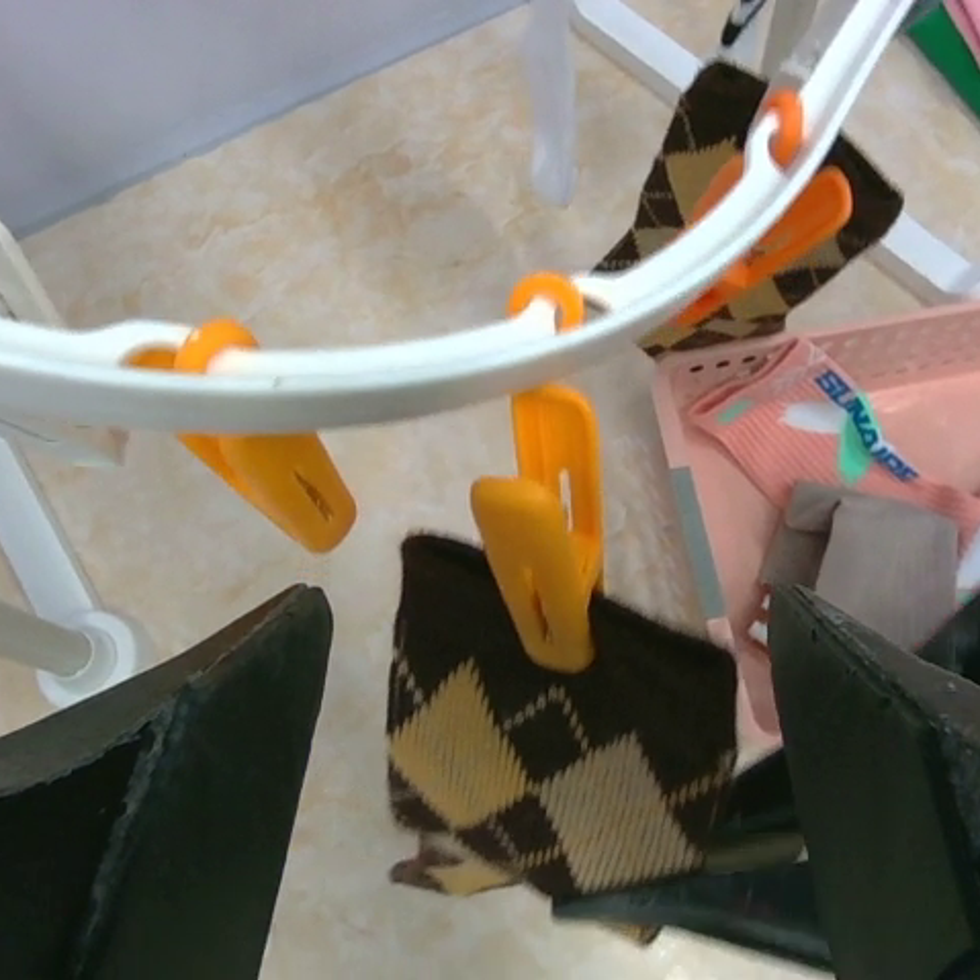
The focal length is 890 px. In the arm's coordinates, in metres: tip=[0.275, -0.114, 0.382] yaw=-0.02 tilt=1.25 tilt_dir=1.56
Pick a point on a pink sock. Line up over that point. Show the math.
Pink sock: pixel (755, 414)
Spot straight below the gripper: (550, 643)
Offset right in the image ≈ 0.110 m
Offset up in the image ≈ 0.198 m
Image right, in the arm's axes = (cos(yaw), sin(yaw)) = (cos(-0.02), sin(-0.02)) = (1.000, -0.020)
Image up, in the arm's axes = (-sin(yaw), cos(yaw)) = (0.020, 1.000)
Move = offset right × image right + offset up × image up = 0.110 × (1.000, -0.020) + 0.198 × (0.020, 1.000) = (0.114, 0.196) m
Goal = tip + move = (0.275, -0.114) + (0.114, 0.196) = (0.389, 0.082) m
Distance to move = √(0.114² + 0.196²) = 0.227 m
Lined up to begin with (within 0.02 m)? 0.227 ≥ 0.02, so no
